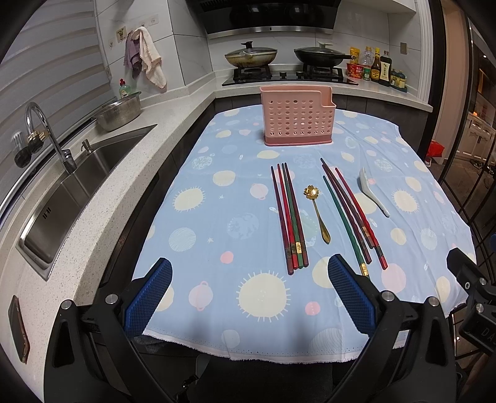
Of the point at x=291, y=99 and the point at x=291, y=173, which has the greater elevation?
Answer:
the point at x=291, y=99
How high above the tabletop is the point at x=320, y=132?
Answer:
2.8cm
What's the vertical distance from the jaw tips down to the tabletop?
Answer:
12.7cm
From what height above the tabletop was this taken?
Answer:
24.4cm
